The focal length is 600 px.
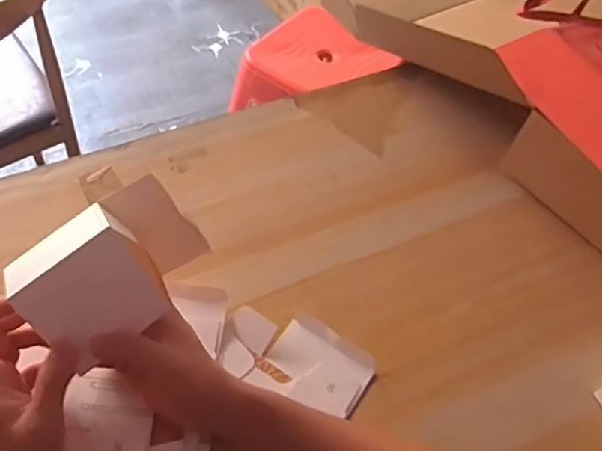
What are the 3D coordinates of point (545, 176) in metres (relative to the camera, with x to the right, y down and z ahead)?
(0.247, -0.052, 0.661)

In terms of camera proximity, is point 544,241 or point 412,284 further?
point 544,241

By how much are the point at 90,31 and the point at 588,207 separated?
73.60 inches

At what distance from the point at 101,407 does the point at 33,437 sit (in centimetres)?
9.7

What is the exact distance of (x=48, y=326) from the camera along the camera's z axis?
0.404 m

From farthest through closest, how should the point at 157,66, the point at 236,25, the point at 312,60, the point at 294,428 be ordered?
the point at 236,25 > the point at 157,66 > the point at 312,60 > the point at 294,428

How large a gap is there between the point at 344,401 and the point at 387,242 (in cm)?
16.5

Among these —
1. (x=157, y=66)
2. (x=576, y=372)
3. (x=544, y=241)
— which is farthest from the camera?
(x=157, y=66)

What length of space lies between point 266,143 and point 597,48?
1.171 ft

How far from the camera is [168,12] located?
7.092ft

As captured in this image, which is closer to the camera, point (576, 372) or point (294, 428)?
point (294, 428)

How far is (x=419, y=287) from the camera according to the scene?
58.3 centimetres

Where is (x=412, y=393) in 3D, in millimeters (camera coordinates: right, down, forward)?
(92, 144, 540)

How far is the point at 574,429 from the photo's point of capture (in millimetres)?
542

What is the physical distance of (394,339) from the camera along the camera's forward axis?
554 mm

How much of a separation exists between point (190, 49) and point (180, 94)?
0.952 feet

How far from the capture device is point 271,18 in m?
2.246

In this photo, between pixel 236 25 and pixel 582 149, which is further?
pixel 236 25

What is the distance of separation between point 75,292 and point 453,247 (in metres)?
0.367

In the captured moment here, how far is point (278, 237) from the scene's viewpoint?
0.616m

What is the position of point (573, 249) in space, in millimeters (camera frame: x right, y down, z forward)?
(270, 23, 654)

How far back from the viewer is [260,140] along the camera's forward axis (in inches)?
27.80

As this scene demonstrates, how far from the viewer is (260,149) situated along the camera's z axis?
698mm
